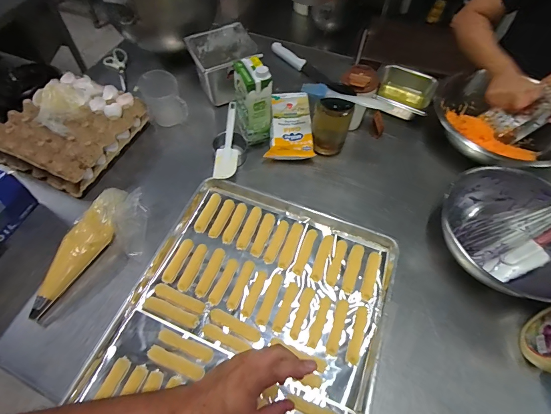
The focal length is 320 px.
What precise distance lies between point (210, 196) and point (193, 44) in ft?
1.449

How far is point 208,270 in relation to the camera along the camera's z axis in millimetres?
639

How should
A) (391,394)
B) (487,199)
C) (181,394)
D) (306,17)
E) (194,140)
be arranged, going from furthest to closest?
(306,17) > (194,140) > (487,199) > (391,394) > (181,394)

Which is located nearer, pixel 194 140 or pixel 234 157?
pixel 234 157

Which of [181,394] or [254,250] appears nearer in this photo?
[181,394]

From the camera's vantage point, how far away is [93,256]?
0.625 meters

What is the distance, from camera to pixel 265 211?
718 mm

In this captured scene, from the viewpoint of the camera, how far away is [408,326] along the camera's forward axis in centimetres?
63.2

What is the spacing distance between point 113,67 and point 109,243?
62.2cm

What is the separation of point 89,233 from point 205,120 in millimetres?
473

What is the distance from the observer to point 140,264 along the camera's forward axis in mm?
643

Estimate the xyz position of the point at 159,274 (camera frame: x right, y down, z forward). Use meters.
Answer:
(-0.231, 0.134, 0.618)

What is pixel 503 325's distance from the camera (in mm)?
640

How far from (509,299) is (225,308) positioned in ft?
1.840

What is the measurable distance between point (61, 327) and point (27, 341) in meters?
0.057

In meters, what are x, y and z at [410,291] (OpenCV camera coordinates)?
(0.272, 0.171, 0.673)

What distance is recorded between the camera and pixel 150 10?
2.747ft

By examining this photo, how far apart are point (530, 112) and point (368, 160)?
370 millimetres

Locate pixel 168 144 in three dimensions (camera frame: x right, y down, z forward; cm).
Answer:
(-29.7, -17.3, 85.9)

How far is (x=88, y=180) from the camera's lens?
717 mm

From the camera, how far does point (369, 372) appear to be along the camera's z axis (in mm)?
542

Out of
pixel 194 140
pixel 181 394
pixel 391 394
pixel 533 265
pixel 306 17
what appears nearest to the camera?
pixel 181 394

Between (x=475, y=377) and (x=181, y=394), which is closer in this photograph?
(x=181, y=394)
